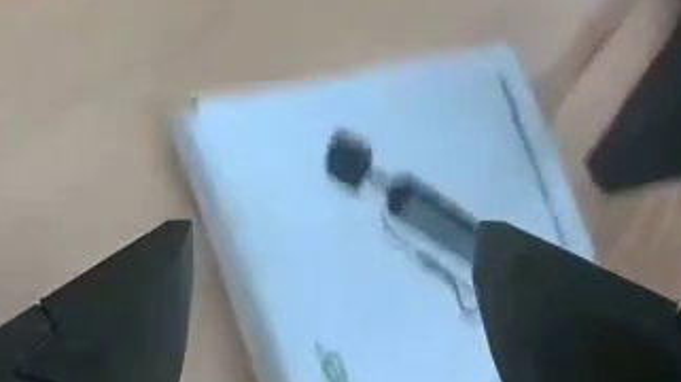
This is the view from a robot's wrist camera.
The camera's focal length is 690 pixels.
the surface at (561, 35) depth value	28.0 cm
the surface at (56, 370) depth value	5.9 cm
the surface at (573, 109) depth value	27.0 cm
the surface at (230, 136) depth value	15.2 cm
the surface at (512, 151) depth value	21.3 cm
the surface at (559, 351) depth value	8.6 cm
